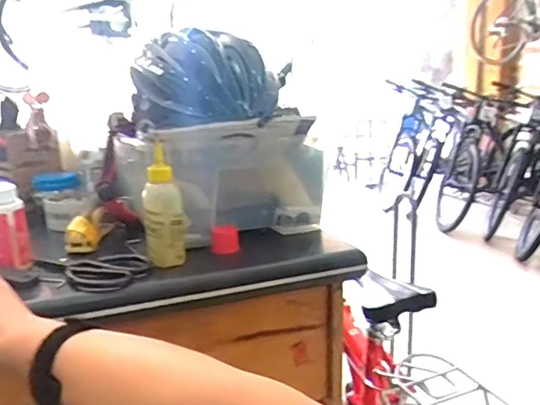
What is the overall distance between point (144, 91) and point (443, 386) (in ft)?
2.51

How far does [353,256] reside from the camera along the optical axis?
654 mm

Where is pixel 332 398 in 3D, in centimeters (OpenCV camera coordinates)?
(8.6, 27.4, 71.2)

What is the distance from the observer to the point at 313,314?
665mm

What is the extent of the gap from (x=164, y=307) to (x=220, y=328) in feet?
0.28

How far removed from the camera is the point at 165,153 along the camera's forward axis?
1.994 ft

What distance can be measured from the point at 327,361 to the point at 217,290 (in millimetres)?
205

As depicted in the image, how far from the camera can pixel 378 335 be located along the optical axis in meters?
1.17

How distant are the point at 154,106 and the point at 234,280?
0.831 feet

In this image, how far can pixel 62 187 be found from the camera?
836 mm

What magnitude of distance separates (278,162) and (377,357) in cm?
68.6

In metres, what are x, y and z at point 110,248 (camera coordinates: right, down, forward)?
(-0.250, 0.073, 0.799)

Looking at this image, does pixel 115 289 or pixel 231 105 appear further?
pixel 231 105

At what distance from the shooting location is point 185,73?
653mm

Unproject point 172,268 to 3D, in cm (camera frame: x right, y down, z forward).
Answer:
(-11.4, 7.8, 59.9)

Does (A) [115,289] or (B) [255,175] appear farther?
(B) [255,175]

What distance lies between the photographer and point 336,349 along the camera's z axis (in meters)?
0.70

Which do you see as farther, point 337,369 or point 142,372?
point 337,369

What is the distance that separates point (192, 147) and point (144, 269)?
0.508 ft

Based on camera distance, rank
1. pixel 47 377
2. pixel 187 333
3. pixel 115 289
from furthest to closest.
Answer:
pixel 187 333
pixel 115 289
pixel 47 377

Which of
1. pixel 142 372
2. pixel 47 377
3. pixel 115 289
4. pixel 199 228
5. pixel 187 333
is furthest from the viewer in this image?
pixel 199 228

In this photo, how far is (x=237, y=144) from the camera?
64.1 centimetres

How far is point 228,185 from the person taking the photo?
66.4cm
